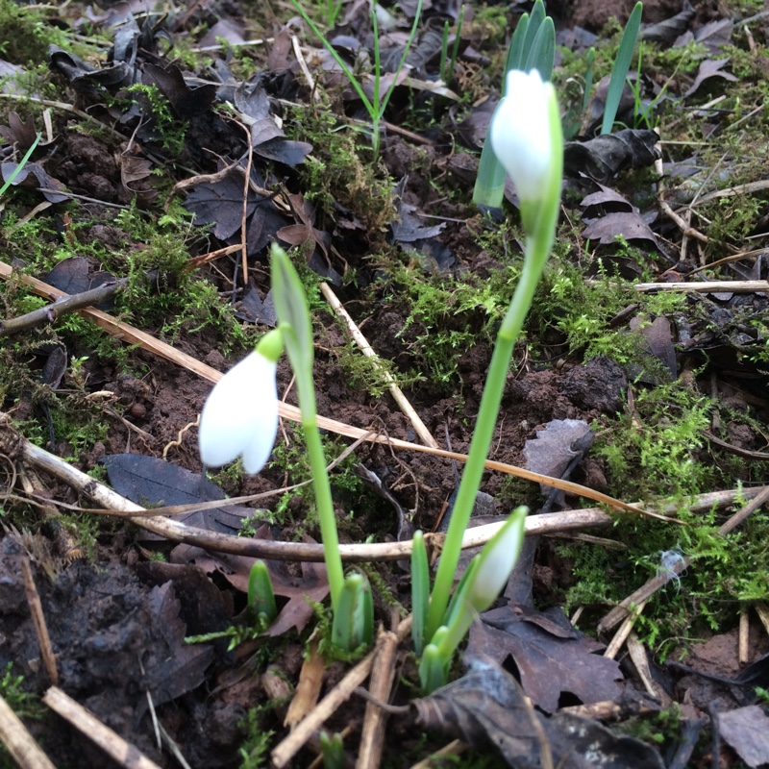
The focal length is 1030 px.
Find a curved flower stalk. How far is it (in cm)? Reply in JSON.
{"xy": [540, 213], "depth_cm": 16.9}
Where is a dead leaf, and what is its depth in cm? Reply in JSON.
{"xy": [547, 655], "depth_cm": 21.8}
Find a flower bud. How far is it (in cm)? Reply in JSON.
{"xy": [241, 414], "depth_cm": 17.8}
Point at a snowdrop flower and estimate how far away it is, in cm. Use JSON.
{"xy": [531, 146], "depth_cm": 16.5}
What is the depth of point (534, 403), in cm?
27.8
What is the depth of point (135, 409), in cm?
26.8
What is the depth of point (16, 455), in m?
0.243
